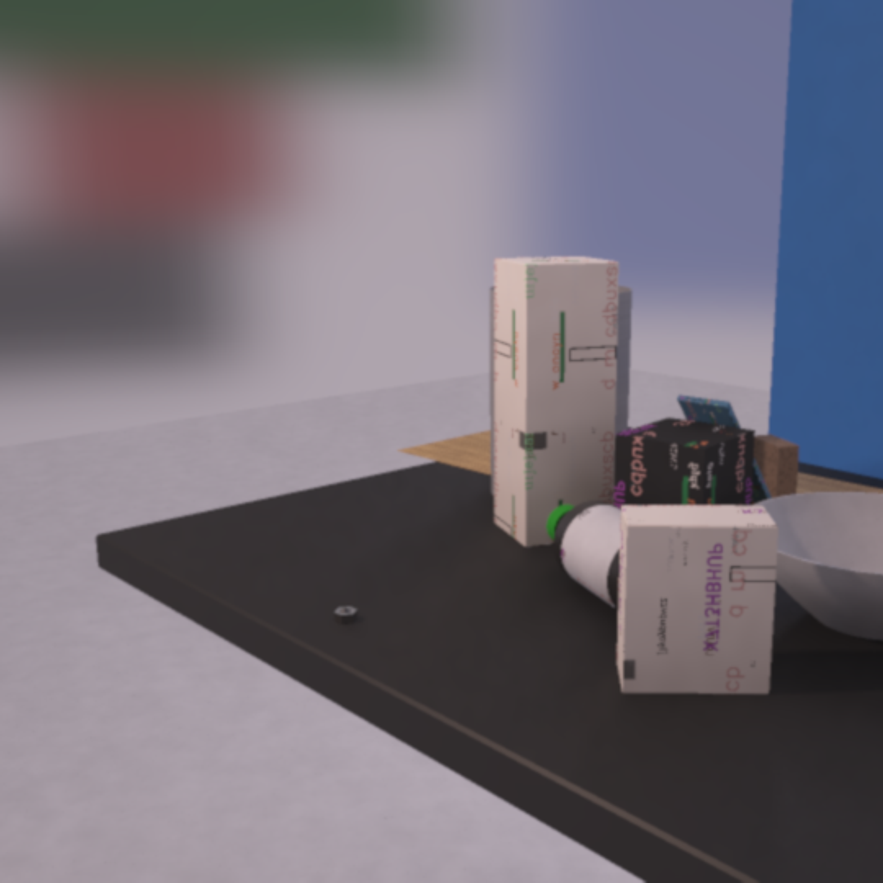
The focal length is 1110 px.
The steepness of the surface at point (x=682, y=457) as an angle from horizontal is 90°.
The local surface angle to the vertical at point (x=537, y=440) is 0°.
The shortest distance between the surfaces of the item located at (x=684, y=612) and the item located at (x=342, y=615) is 17.5 centimeters.
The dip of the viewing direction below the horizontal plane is 13°.
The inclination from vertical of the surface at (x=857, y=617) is 45°.
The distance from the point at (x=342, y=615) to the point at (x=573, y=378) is 26.2 centimeters.
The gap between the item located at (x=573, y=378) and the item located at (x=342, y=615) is 18.3 centimeters.
